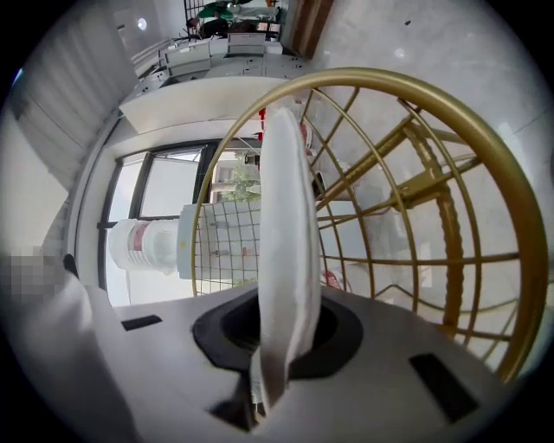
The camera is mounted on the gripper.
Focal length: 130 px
1. closest to cam between the spot at [206, 238] and the spot at [159, 203]?
Of the spot at [206, 238] and the spot at [159, 203], the lower depth value goes to the spot at [206, 238].
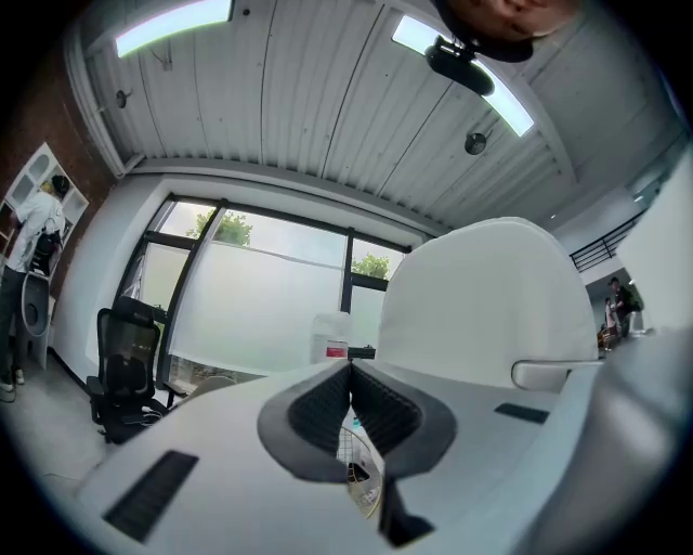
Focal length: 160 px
2. closest to cam between the spot at [483, 301] and the spot at [376, 286]?
Of the spot at [483, 301] and the spot at [376, 286], the lower depth value goes to the spot at [483, 301].
